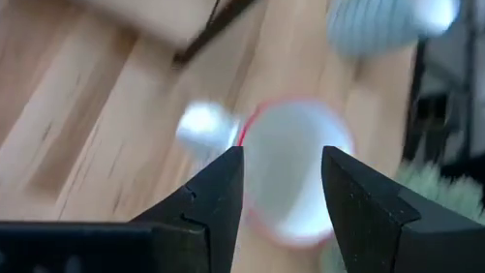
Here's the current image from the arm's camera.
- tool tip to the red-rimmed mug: 8.1 cm.
